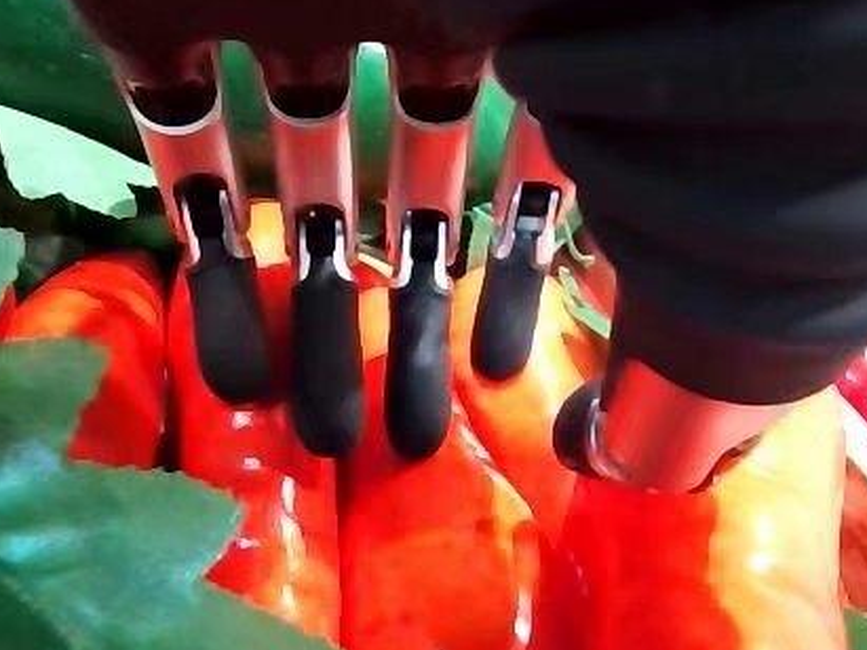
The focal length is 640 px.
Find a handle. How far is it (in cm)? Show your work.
Pixel: (325, 338)
Opposite edges: (326, 207), (326, 454)
Size in pixels = 454 − 207 = 247 px
Real size ≈ 4.6 cm
Depth = focal length × real size / size in pixels = 640 × 4.6 / 247 = 11.9 cm
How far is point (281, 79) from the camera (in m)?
0.096
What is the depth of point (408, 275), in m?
0.126
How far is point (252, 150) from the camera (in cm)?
16.2
